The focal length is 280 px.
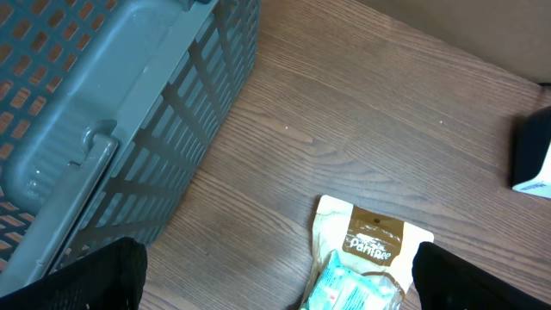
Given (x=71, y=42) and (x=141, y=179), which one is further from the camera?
(x=71, y=42)

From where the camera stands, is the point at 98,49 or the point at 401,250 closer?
the point at 401,250

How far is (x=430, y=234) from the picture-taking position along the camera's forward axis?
369 mm

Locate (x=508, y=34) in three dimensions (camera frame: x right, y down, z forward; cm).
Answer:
(34.0, -17.7, 40.5)

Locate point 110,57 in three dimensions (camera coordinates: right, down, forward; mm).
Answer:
(-258, -153, 431)

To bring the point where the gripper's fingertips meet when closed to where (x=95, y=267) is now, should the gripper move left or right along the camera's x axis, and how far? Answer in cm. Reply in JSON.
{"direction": "left", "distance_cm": 4.7}

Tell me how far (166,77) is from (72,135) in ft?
1.03

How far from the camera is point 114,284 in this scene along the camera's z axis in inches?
3.25

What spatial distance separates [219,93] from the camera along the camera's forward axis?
0.32m

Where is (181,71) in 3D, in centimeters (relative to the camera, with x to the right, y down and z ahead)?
(-7.1, -6.3, 20.7)

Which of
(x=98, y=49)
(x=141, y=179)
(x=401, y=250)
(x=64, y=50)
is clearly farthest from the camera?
(x=98, y=49)

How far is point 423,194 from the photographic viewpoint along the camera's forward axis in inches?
16.04

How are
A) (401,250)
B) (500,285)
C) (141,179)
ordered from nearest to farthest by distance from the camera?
(500,285) → (141,179) → (401,250)

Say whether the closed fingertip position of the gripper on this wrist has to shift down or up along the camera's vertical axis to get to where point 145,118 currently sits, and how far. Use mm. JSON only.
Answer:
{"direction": "up", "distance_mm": 58}

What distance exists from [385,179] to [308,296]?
19.6cm

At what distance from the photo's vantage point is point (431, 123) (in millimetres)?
430

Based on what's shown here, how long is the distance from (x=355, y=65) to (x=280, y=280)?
34.7cm

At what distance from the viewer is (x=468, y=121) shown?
0.43 metres

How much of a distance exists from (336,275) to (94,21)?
491mm

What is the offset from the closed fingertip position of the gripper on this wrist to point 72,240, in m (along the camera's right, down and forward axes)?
(-0.128, 0.020, 0.080)

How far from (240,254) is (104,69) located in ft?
1.14

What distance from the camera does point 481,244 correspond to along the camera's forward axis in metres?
0.39

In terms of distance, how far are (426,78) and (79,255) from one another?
0.49 m

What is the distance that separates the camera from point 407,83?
1.456ft

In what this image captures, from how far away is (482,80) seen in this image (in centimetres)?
44.5

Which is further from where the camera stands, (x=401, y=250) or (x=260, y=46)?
(x=260, y=46)

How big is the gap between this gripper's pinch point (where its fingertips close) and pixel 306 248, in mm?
314
